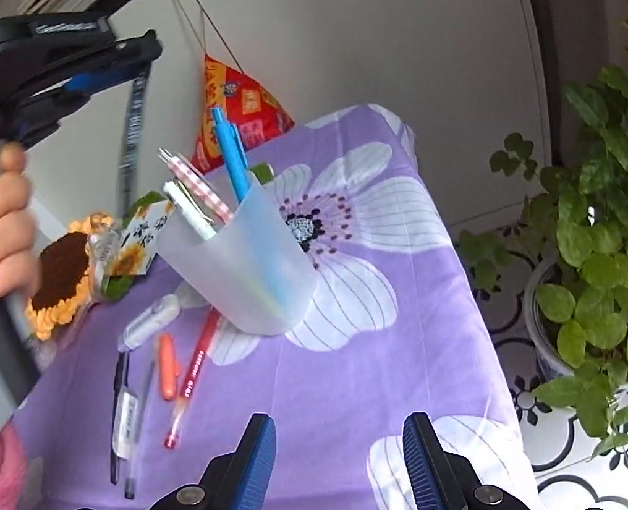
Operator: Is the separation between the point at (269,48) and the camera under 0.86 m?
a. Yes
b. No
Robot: a. Yes
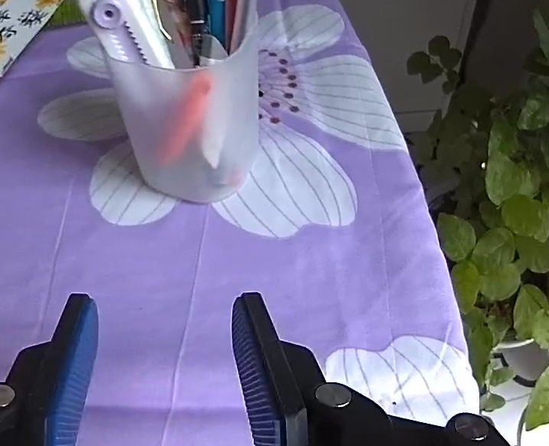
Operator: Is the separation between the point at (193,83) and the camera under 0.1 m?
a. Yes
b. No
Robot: b. No
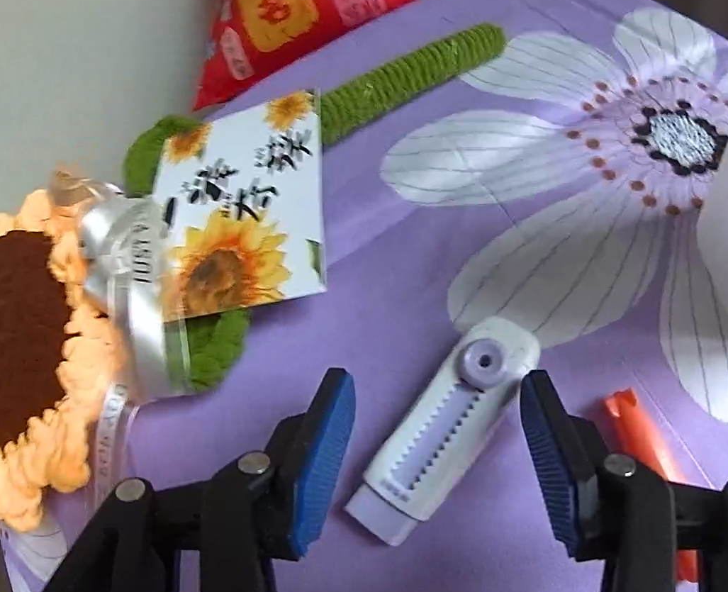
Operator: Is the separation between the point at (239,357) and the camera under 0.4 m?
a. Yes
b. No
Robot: a. Yes
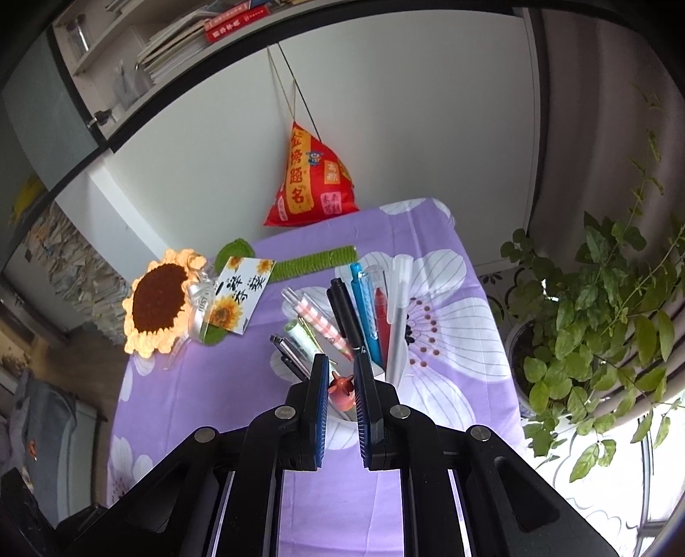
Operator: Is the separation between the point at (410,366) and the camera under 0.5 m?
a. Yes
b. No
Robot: a. Yes
